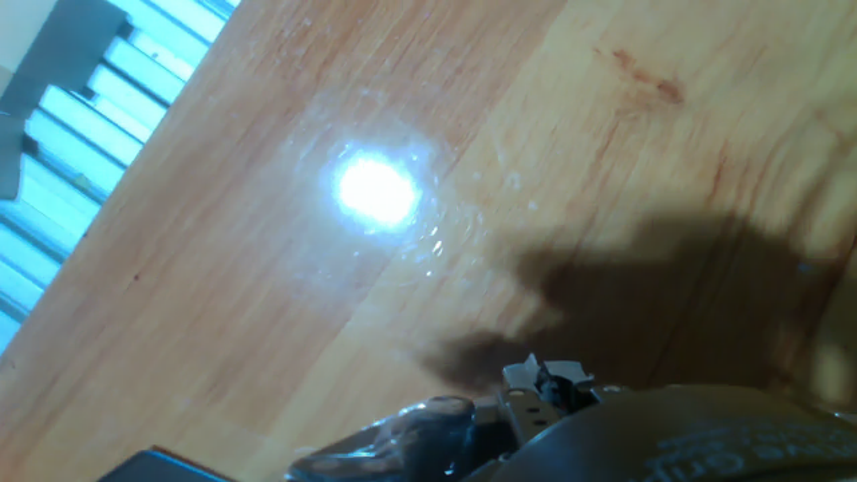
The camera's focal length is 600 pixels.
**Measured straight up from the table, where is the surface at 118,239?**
Its height is 0.0 cm.

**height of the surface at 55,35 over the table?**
It's 4.0 cm up.

